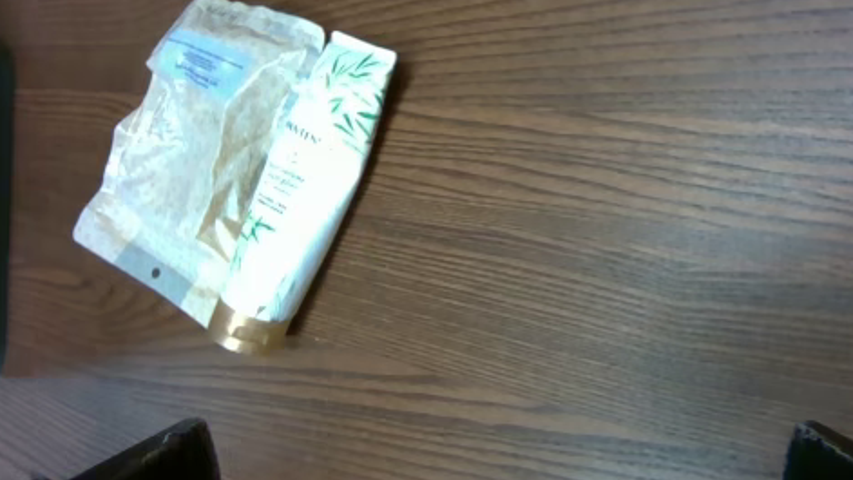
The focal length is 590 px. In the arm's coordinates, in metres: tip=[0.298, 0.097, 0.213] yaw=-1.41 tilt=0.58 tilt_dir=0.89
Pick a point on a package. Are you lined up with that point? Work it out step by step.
Package: pixel (162, 220)
Going straight down, the gripper lands at: (676, 304)
Error right in the image ≈ -0.354 m
Error up in the image ≈ 0.045 m
Image right, in the arm's axes = (cos(yaw), sin(yaw)) = (cos(-1.41), sin(-1.41)) = (0.160, -0.987)
Image up, in the arm's axes = (-sin(yaw), cos(yaw)) = (0.987, 0.160)
Move = error right × image right + error up × image up = -0.354 × (0.160, -0.987) + 0.045 × (0.987, 0.160) = (-0.012, 0.357) m
Goal = tip + move = (0.298, 0.097) + (-0.012, 0.357) = (0.286, 0.454) m
Length of the move = √((-0.012)² + 0.357²) = 0.357 m
Lined up (within 0.02 m)? 0.357 ≥ 0.02, so no
